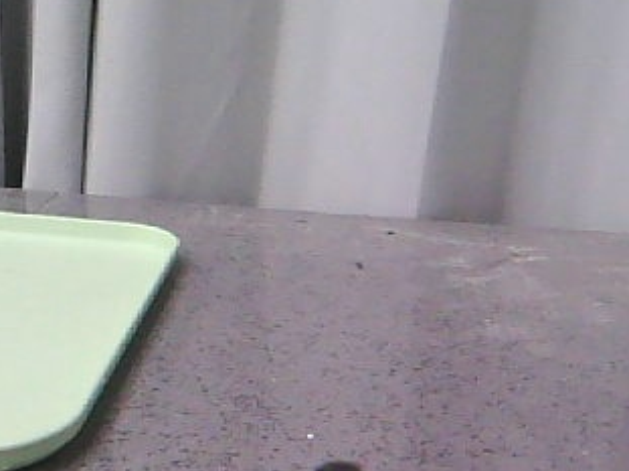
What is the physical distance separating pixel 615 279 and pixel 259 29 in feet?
0.87

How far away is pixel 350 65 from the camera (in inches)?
25.02

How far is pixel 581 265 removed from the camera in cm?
58.9

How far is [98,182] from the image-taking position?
0.67m

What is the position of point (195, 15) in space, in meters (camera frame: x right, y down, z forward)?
(-0.075, -0.138, 0.629)

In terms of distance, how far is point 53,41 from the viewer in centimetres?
63.6

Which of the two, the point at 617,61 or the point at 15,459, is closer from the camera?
the point at 15,459

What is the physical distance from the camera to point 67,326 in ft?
1.45

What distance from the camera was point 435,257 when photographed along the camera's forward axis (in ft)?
1.93

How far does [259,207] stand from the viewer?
673 mm

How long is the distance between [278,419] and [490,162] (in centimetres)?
33.0

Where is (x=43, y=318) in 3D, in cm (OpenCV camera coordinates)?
(-12.3, 3.8, 44.9)

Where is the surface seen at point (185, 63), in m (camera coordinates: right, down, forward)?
(-0.083, -0.109, 0.639)

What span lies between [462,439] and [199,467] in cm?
10.0

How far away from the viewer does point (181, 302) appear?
0.49m

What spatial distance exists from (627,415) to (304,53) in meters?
0.33

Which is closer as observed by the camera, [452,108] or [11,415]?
[11,415]

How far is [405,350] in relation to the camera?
44.7 cm

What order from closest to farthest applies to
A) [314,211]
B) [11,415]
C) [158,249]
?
[11,415], [158,249], [314,211]

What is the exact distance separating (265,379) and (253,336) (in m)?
0.04

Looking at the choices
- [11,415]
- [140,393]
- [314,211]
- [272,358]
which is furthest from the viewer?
[314,211]

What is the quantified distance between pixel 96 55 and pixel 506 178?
277mm

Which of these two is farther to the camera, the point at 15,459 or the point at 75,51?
the point at 75,51
